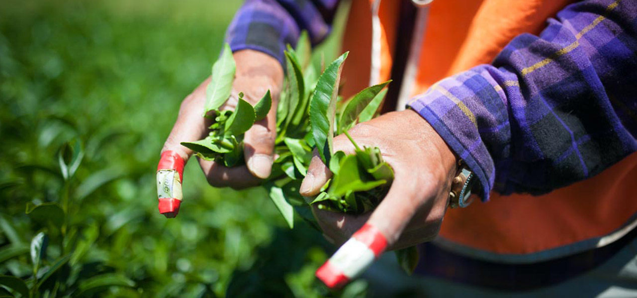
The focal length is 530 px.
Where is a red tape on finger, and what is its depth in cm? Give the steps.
Position in the image: (353, 257)
Edges: (323, 282), (380, 233)
Apparent span = sqrt((380 - 323)**2 + (282 - 233)**2) = 75 px
Physical span ~ 4.1 cm
Depth = focal length * physical span / apparent span = 530 * 4.1 / 75 = 29.0 cm
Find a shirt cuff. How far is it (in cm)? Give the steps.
Position in the image: (465, 120)
Edges: (448, 77), (488, 199)
Apparent span = sqrt((488 - 448)**2 + (199 - 77)**2) = 128 px
Physical span ~ 8.9 cm
Depth = focal length * physical span / apparent span = 530 * 8.9 / 128 = 36.9 cm
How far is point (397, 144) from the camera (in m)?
0.344
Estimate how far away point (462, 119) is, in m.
0.363
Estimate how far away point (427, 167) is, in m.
0.334
